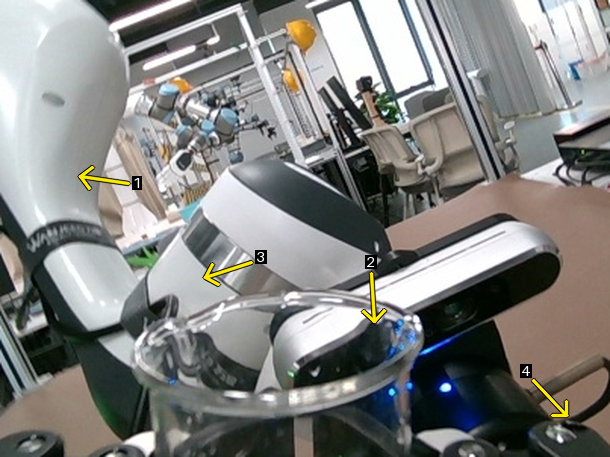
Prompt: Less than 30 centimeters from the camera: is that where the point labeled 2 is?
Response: Yes

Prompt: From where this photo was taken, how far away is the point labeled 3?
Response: 29.7 centimeters

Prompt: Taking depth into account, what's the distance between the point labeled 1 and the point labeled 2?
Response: 37.0 centimeters

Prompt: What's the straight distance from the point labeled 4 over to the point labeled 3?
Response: 33.7 centimeters

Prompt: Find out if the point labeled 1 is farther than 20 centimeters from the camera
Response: Yes

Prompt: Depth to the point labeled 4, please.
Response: 46.9 centimeters

